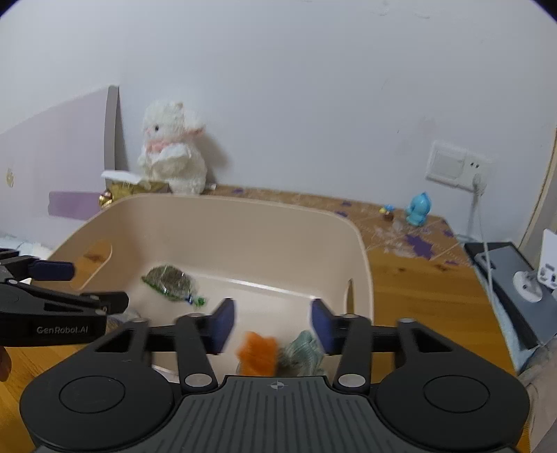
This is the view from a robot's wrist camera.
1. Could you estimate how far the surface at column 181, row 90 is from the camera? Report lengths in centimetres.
49.8cm
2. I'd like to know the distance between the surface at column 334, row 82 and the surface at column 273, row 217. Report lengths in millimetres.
355mm
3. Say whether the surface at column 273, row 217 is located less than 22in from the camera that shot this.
yep
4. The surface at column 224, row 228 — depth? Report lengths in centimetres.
30.5cm
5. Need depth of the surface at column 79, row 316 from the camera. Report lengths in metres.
0.106m
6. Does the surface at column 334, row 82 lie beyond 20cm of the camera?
yep
